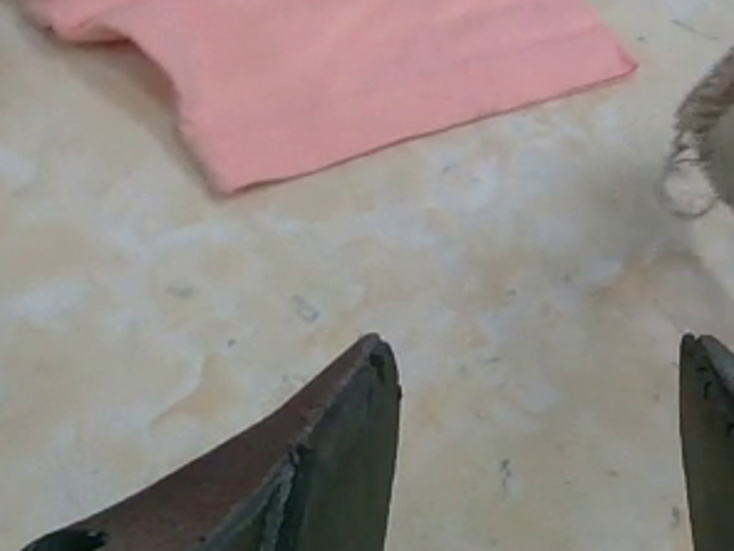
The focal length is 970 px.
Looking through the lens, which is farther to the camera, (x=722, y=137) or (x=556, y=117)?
(x=556, y=117)

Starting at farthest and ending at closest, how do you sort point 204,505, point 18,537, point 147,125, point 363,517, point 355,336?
point 147,125 → point 355,336 → point 18,537 → point 363,517 → point 204,505

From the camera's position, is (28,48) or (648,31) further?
(648,31)

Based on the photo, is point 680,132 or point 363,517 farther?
point 680,132

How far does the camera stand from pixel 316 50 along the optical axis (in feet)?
1.214

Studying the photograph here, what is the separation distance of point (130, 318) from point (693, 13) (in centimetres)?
27.7

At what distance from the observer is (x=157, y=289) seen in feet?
1.024

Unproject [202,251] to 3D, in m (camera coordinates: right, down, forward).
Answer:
(-0.051, -0.008, 0.321)

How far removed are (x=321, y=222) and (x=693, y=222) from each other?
0.451ft

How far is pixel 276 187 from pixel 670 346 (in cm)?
14.4

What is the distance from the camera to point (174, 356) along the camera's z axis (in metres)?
0.300

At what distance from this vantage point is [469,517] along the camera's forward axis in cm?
27.9

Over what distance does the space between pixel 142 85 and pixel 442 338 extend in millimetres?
143

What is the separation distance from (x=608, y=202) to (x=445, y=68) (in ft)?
0.275

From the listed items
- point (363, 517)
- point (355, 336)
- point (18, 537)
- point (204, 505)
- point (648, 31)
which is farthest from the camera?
point (648, 31)

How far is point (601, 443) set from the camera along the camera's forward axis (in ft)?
0.970

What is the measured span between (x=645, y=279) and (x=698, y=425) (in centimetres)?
21.3

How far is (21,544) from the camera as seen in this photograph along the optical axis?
26.6cm

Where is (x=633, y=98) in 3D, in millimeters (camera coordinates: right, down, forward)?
(109, -73, 383)

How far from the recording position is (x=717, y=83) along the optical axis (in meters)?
0.258

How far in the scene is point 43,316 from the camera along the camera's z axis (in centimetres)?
30.3

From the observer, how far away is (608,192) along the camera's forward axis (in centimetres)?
35.3

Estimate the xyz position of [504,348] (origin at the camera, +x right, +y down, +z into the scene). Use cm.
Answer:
(4.5, 2.4, 31.1)
